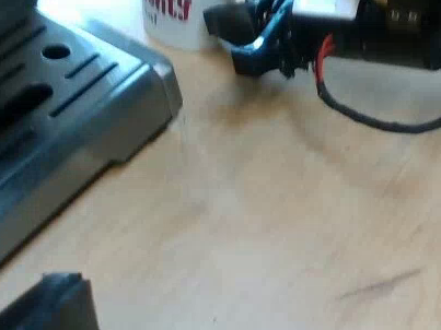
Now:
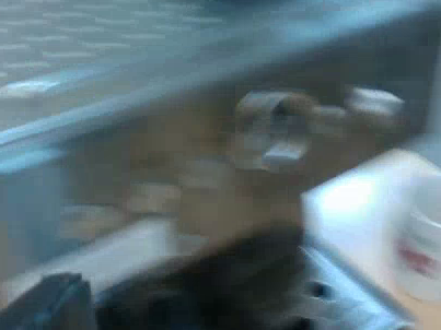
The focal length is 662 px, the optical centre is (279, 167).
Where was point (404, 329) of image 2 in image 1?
[157, 73]
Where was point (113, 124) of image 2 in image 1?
out of view
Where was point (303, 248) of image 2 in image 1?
[23, 9]
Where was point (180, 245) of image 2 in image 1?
out of view
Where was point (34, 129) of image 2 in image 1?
out of view
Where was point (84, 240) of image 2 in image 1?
out of view
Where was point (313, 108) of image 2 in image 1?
out of view
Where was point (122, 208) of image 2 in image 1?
out of view
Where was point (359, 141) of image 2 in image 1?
out of view
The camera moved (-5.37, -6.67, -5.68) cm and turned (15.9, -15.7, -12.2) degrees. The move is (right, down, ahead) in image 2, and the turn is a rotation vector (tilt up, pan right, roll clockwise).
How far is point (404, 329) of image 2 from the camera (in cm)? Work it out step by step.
Same point in image 1: (157, 73)
Lens distortion: small
Without the rotation = (157, 73) rotated by (-15.9, 15.7, 12.2) degrees = (343, 254)
Parallax in y = 254 − 329 = -75 px
Pixels from centre = 254 − 167 = 87 px
Depth = (focal length × move down − pixels from centre × move ahead) / parallax = (662 × (-6.67) − 87 × (-5.68)) / (-75) = (-4415.54 − (-494.16)) / (-75) = -3921.38 / (-75) = 52.3 cm
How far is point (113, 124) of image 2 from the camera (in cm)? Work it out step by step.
Same point in image 1: out of view, so can't triangulate
Depth ≈ 25.8 cm
